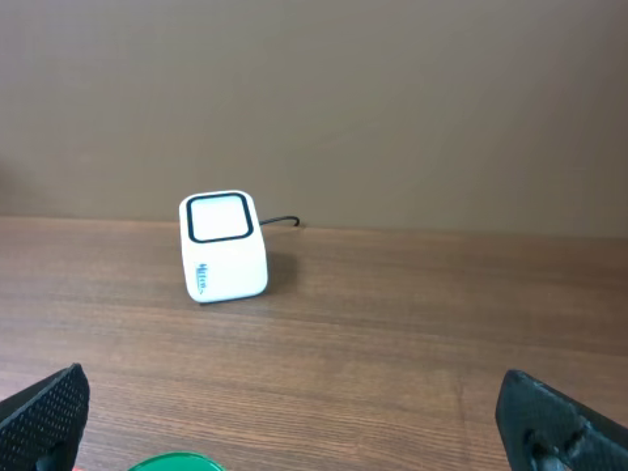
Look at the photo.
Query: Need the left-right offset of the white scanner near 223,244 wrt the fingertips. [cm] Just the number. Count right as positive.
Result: -7.9
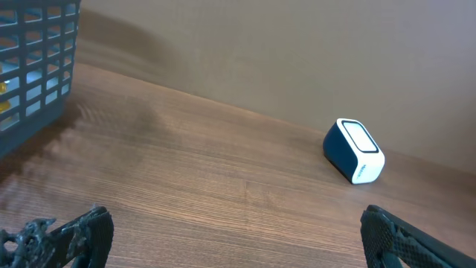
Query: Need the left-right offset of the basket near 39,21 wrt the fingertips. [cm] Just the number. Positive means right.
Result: -21.4
